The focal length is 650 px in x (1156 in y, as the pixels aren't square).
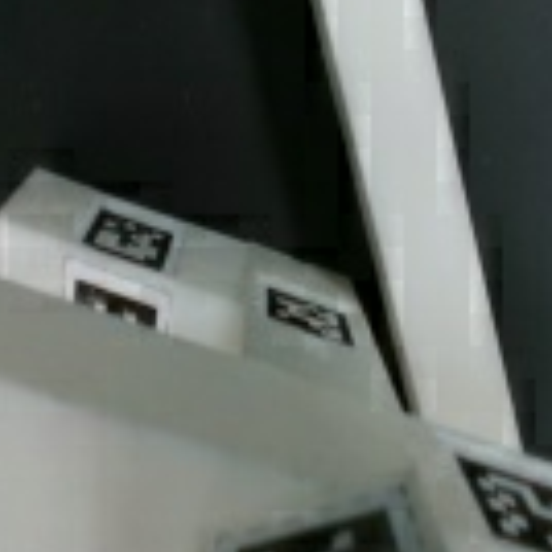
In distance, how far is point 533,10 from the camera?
7.09 inches

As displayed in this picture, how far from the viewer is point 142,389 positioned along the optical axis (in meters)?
0.10

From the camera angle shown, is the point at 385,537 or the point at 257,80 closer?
the point at 385,537

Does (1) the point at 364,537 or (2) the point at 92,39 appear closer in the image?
(1) the point at 364,537

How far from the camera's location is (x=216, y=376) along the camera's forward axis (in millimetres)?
104

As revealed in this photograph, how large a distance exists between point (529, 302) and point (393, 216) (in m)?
0.06

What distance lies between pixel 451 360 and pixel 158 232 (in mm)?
74

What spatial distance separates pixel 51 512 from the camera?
9.1 cm

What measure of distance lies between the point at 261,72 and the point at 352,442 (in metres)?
0.10

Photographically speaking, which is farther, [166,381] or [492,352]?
[492,352]

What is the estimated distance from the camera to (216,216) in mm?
185

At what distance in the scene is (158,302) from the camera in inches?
5.89

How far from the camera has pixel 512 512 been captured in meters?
0.10

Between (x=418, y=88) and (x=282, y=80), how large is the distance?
44 mm

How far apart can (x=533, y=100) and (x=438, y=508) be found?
0.11 meters

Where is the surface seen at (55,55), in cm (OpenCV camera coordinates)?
(-6.1, -3.4, 18.0)

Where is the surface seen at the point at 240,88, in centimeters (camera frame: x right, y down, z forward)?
(-1.0, -2.9, 18.1)

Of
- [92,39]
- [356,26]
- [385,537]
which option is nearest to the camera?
[385,537]

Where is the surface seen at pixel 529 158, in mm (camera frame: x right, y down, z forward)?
(69, -18, 184)

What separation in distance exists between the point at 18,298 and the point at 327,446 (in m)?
0.05

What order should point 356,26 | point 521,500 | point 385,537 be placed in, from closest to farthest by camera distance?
point 385,537 → point 521,500 → point 356,26

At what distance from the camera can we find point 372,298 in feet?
0.62

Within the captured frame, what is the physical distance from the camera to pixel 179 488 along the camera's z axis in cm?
8.9
